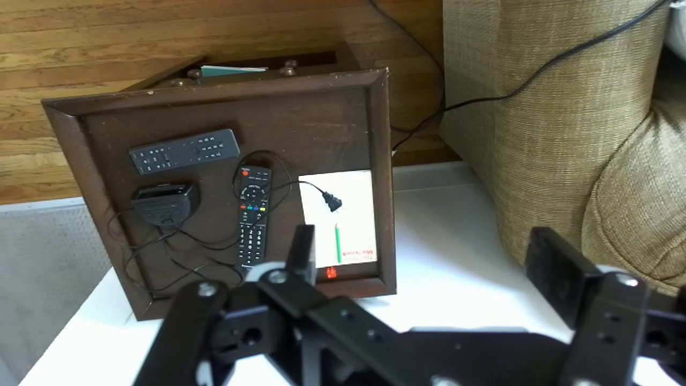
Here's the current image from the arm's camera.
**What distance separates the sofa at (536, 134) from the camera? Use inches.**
The camera is 25.3 inches from the sofa at (536, 134).

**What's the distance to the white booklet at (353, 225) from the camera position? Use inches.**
I'd say 27.9 inches.

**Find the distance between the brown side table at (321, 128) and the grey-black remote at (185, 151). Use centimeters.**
About 21.8 centimeters apart.

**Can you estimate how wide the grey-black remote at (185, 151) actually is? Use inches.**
Maybe 1.7 inches.

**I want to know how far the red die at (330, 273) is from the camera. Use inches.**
The camera is 29.7 inches from the red die at (330, 273).

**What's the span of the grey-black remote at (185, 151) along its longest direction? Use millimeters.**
Maybe 172 millimeters.

